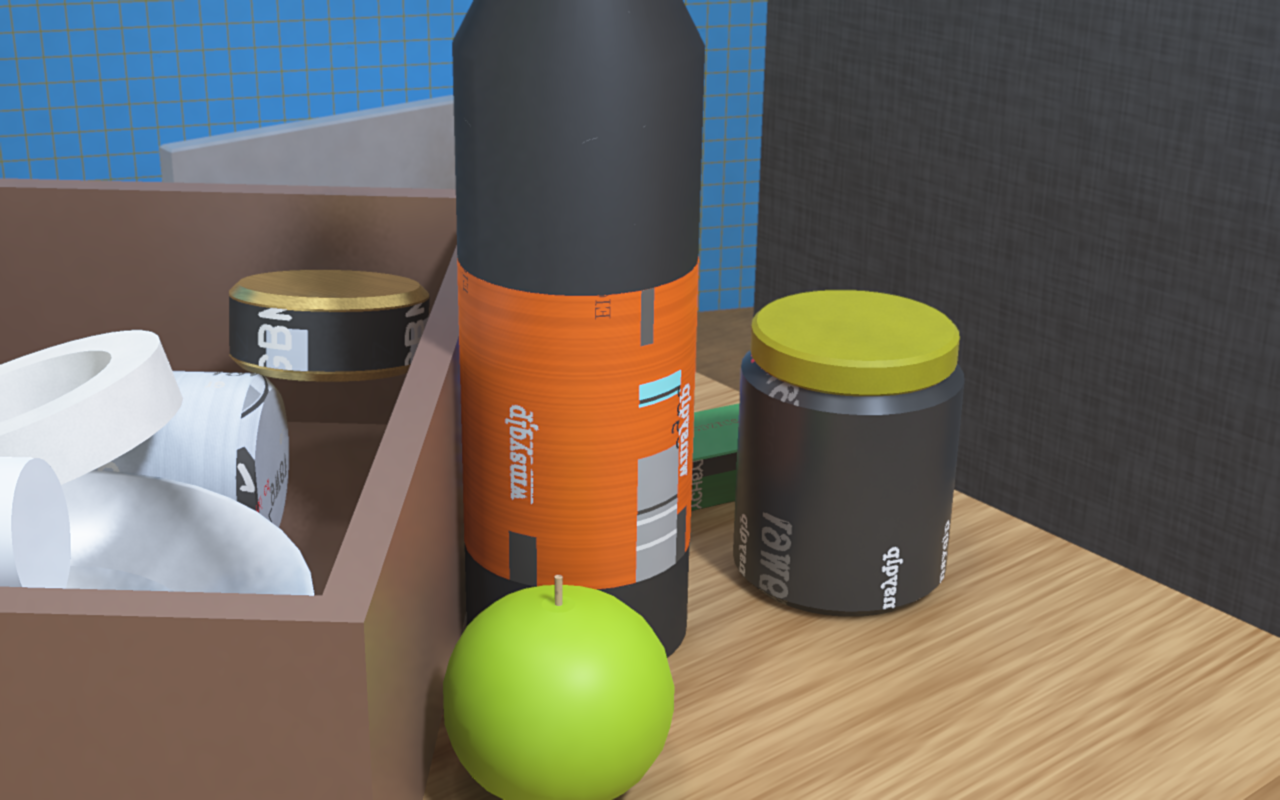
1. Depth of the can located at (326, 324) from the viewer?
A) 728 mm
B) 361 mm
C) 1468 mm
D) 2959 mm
A)
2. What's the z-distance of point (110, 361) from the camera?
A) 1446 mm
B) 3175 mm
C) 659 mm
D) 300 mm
C)
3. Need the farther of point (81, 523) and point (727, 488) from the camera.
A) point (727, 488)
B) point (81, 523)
A)
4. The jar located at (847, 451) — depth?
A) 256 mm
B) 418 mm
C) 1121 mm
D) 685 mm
D)
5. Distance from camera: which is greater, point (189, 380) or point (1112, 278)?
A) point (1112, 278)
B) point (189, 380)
A)
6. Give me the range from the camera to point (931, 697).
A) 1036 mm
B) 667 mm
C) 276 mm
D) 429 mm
B)
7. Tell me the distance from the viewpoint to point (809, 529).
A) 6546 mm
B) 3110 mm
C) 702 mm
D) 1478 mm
C)
